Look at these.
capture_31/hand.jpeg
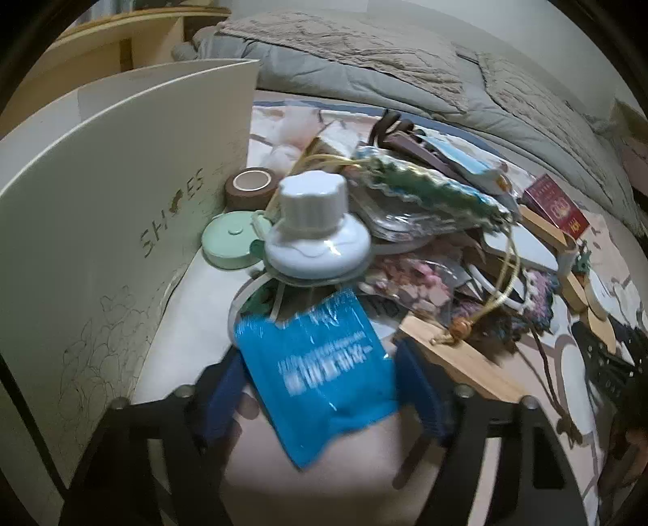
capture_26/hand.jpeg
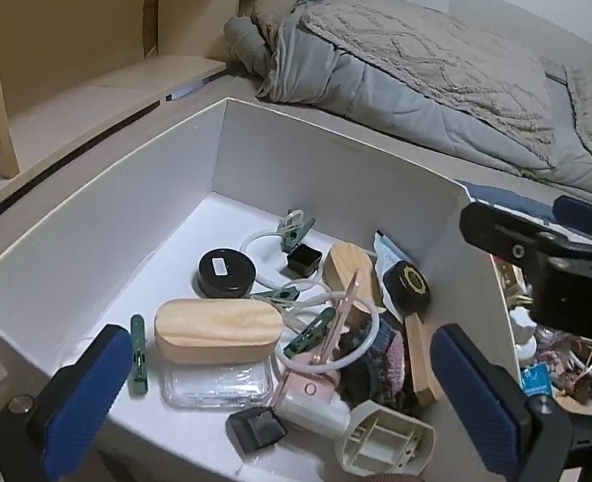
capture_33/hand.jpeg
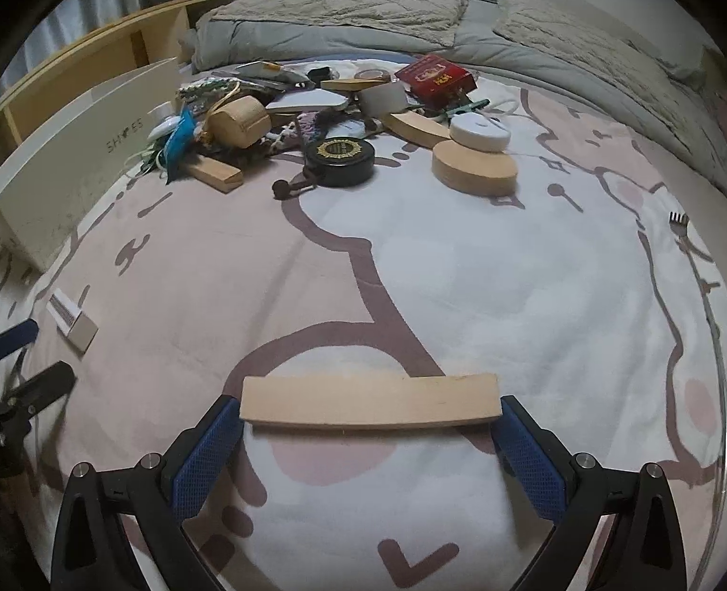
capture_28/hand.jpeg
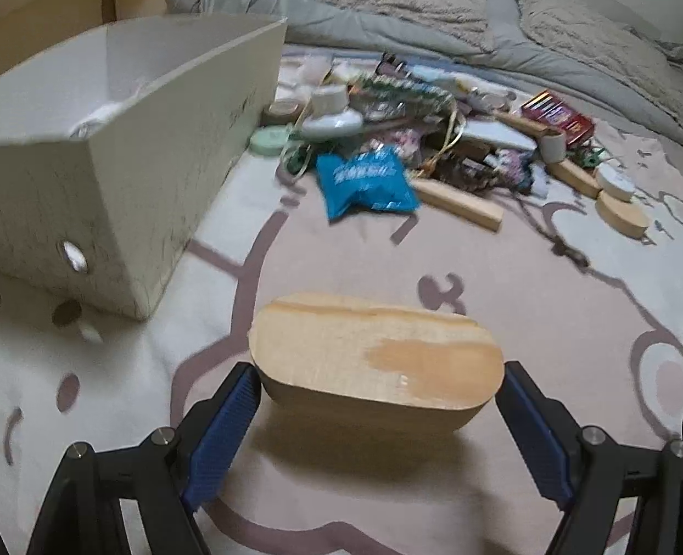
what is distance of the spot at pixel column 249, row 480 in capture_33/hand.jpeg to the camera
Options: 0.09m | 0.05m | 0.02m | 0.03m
0.09m

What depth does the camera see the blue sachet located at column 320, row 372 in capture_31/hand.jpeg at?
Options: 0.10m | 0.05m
0.10m

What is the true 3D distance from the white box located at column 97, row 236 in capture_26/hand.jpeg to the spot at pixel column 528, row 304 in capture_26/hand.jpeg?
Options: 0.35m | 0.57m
0.35m

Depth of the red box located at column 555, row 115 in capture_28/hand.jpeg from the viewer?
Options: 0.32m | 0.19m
0.32m

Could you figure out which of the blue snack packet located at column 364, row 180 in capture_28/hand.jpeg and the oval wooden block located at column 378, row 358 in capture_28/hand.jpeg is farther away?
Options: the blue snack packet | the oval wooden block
the blue snack packet

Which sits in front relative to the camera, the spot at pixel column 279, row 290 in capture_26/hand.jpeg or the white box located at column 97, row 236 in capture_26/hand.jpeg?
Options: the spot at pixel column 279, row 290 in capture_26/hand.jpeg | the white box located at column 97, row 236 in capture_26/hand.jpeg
the white box located at column 97, row 236 in capture_26/hand.jpeg

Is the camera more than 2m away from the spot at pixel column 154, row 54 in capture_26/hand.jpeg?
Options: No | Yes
No

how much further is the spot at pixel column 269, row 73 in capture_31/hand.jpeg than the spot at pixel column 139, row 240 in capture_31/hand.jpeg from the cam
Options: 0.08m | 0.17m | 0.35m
0.35m

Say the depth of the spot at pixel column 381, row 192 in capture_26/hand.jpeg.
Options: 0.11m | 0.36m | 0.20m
0.36m

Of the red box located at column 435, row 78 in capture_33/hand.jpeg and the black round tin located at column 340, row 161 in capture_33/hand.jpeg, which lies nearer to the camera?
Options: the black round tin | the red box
the black round tin

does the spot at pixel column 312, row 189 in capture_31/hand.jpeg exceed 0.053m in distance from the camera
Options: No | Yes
Yes

